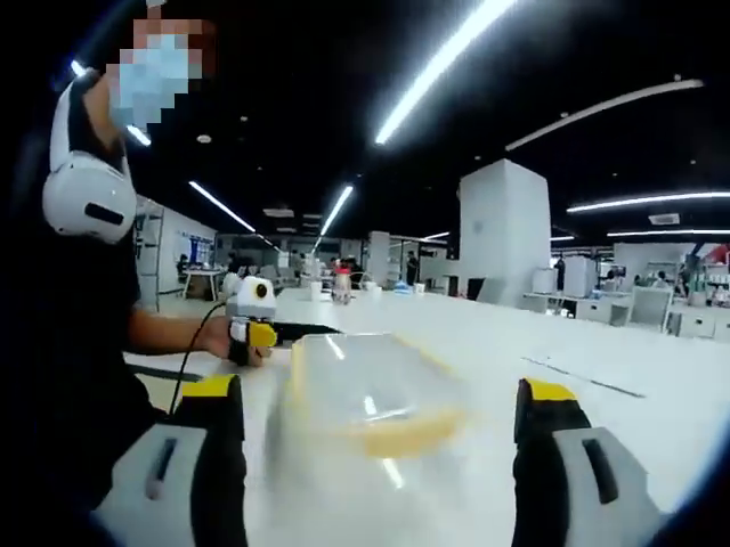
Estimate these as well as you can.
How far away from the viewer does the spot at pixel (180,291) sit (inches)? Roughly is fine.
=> ~170 in
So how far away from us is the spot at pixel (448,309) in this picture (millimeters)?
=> ~1141 mm
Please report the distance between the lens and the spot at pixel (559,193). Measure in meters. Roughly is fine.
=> ~3.34 m
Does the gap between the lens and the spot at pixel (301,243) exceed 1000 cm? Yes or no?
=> no
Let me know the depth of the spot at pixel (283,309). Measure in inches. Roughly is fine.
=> ~36 in
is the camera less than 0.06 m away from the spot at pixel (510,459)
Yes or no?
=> no
